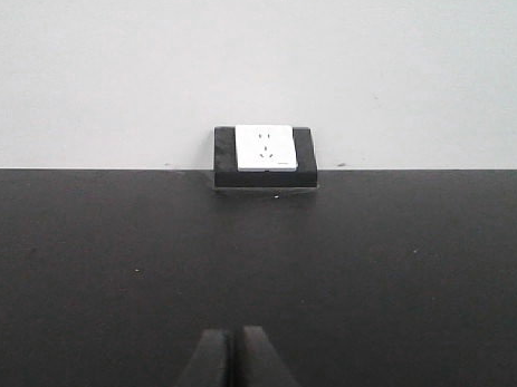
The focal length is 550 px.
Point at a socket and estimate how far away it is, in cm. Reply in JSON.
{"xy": [265, 146], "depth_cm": 78.4}
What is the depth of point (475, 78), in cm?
81.5
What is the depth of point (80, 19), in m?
0.76
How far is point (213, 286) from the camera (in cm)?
50.7
